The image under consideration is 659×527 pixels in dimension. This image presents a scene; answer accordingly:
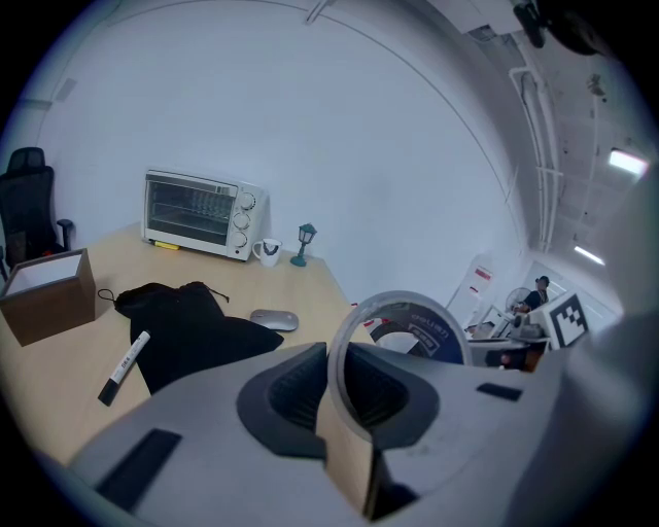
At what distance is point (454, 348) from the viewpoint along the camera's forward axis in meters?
0.091

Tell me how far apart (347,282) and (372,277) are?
18.6cm

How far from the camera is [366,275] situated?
101.9 centimetres

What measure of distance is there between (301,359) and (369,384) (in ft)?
0.133

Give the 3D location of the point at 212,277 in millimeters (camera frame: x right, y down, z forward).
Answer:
(-342, 37, 381)

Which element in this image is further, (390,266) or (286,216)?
(390,266)

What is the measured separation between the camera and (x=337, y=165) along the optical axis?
2.265ft

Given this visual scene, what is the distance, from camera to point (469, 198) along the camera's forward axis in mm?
1056

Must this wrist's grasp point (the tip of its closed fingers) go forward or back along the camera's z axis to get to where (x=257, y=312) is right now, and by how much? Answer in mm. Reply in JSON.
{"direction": "forward", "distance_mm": 211}

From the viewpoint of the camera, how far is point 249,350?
237 mm

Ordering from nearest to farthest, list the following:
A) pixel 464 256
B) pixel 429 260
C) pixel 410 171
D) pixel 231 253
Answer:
1. pixel 231 253
2. pixel 410 171
3. pixel 429 260
4. pixel 464 256

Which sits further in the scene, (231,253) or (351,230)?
(351,230)

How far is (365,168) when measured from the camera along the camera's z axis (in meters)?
0.734

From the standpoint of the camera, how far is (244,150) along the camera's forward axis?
542mm

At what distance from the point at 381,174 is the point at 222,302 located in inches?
36.27

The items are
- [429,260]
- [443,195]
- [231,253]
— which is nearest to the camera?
[231,253]

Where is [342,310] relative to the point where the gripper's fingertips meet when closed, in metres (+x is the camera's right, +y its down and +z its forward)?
(0.027, 0.094, 0.373)

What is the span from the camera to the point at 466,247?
1.323 meters

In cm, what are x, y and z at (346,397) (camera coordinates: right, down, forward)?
(1.0, 8.9, 8.4)

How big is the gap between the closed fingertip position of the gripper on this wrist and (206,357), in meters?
0.242

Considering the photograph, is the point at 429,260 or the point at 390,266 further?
the point at 429,260

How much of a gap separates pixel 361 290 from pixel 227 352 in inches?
36.92

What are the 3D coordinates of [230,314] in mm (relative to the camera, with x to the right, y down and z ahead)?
(-226, 112, 301)

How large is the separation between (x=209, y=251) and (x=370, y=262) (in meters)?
0.859

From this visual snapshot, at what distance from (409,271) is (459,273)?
2.973 feet

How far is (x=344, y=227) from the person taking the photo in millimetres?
840

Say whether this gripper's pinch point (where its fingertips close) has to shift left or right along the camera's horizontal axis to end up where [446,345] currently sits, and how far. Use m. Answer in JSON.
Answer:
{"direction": "right", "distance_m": 0.082}
